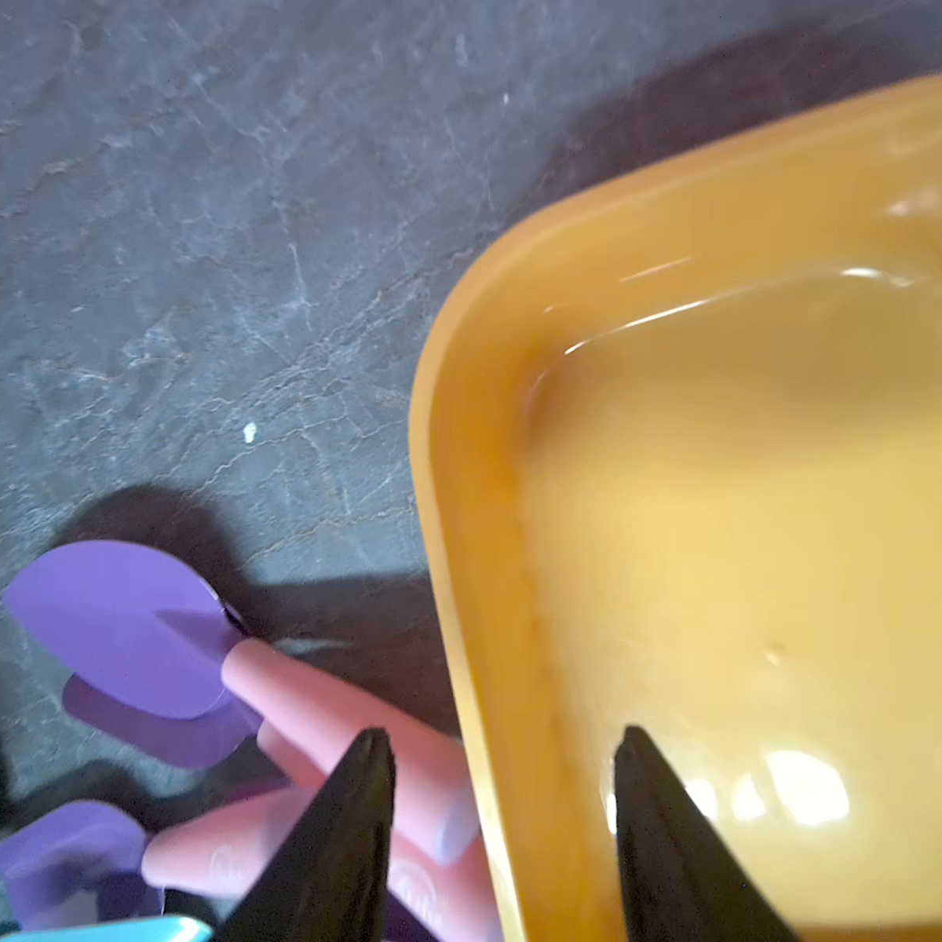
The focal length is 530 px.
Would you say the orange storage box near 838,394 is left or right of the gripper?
Right.
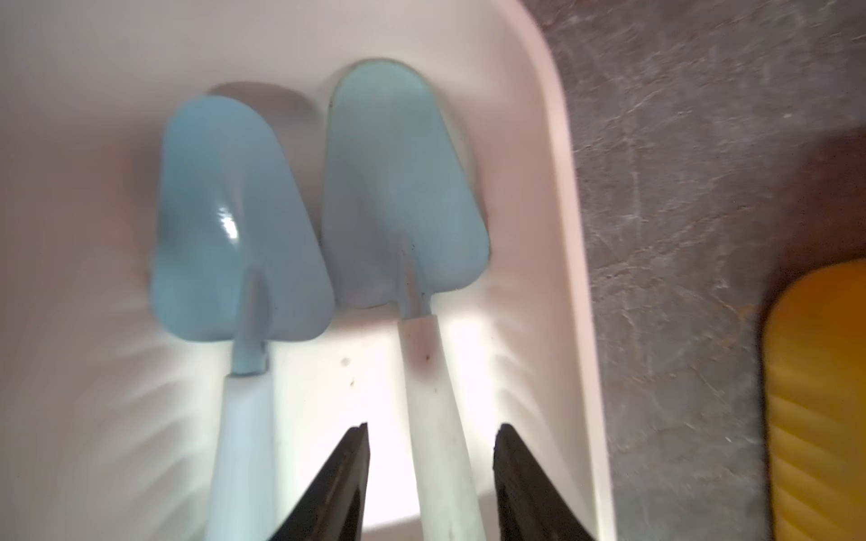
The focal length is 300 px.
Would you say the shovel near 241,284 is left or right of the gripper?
Left.
